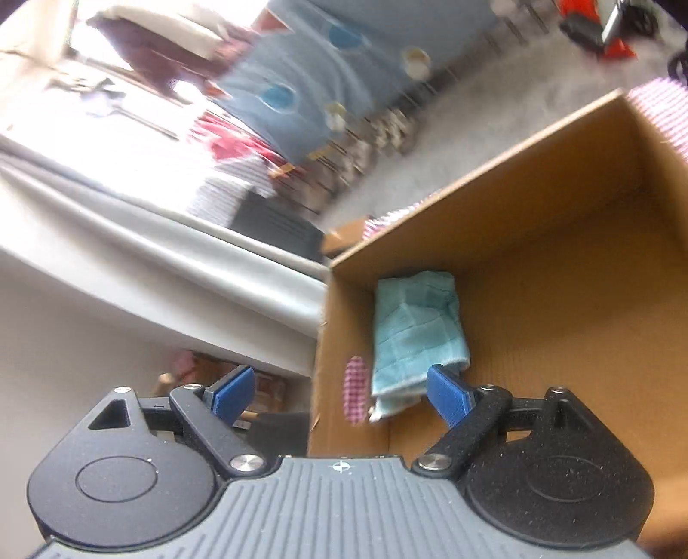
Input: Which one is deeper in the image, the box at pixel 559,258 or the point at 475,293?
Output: The point at 475,293, it's more distant.
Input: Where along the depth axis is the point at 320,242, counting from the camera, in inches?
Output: It's about 64.4 in away.
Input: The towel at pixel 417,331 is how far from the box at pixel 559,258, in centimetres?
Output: Looks like 16.8 cm.
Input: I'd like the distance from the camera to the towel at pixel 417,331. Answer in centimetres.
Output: 32.8 cm.
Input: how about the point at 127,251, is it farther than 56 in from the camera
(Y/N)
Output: N
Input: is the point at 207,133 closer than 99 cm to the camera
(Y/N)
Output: N
